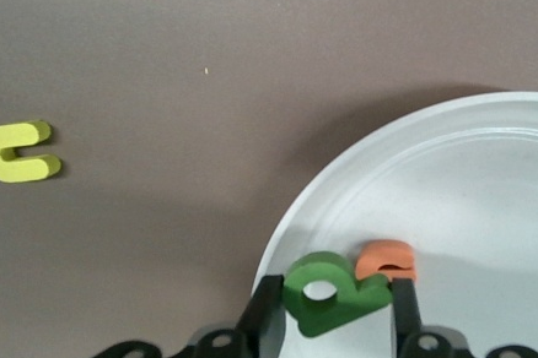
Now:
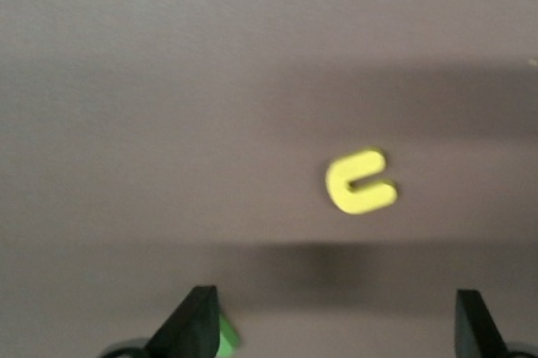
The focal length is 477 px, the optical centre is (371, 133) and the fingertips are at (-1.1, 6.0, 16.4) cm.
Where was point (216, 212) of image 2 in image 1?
out of view
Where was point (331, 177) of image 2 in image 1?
out of view
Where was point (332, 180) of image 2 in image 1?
out of view
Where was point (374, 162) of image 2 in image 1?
[28, 134]
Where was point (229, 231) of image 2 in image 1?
out of view
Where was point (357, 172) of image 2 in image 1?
[12, 142]
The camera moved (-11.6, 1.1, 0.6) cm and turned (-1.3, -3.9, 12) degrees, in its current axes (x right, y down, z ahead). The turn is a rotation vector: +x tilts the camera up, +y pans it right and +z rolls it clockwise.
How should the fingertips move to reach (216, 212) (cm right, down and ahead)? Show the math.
Same point in image 1: out of view, so can't triangulate
Estimated depth: about 19.5 cm
Right of the camera = (x - centre x) * depth / focal length = (216 - 371) * 19.5 / 477 = -6.3 cm
Down from the camera = (y - centre y) * depth / focal length = (212 - 133) * 19.5 / 477 = 3.2 cm
From the fingertips = (right, down, depth) - fingertips = (-6.3, 3.2, 19.5) - (-1.1, 6.0, 16.4) = (-5.2, -2.8, 3.1) cm
Between the fingers? no
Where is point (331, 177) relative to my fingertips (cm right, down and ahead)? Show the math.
Same point in image 1: out of view, so can't triangulate
Estimated depth: about 18.3 cm
Right of the camera = (x - centre x) * depth / focal length = (331 - 371) * 18.3 / 477 = -1.5 cm
Down from the camera = (y - centre y) * depth / focal length = (177 - 133) * 18.3 / 477 = 1.7 cm
From the fingertips = (right, down, depth) - fingertips = (-1.5, 1.7, 18.3) - (-1.1, 6.0, 16.4) = (-0.4, -4.3, 1.9) cm
Between the fingers? no
